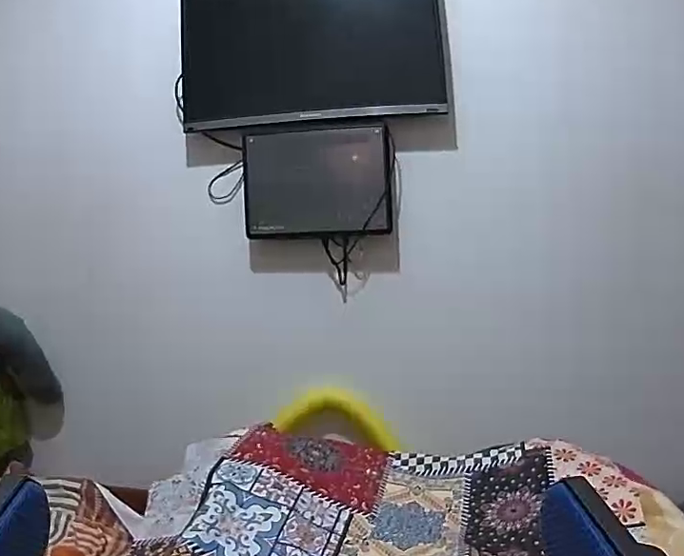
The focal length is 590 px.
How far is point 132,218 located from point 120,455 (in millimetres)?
775

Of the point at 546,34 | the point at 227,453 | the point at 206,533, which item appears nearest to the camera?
the point at 206,533

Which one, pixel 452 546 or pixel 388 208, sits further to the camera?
pixel 388 208

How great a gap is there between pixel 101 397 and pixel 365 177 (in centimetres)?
108.1

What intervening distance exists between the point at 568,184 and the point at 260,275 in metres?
0.90

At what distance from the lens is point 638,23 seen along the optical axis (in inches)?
57.33

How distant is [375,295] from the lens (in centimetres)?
162.6

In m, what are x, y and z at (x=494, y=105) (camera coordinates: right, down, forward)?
(0.424, -0.476, 1.539)

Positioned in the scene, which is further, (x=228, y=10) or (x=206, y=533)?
(x=228, y=10)

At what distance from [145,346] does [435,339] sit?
0.87 metres

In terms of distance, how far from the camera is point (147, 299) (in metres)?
1.72

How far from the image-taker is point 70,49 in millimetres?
1693

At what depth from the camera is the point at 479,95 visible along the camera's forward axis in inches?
60.74

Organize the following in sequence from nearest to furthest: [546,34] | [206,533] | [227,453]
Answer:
[206,533] < [227,453] < [546,34]

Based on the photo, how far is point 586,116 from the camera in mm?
1505

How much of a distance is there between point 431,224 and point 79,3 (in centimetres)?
135.2

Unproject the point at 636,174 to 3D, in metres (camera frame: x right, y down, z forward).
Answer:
(0.832, -0.299, 1.497)

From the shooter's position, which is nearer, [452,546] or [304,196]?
[452,546]

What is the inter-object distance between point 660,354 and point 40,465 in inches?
81.58

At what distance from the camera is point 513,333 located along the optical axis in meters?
1.58

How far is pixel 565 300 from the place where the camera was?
1554 millimetres

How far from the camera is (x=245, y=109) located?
5.117 feet

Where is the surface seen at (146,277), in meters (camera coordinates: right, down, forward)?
(-0.588, -0.006, 1.711)
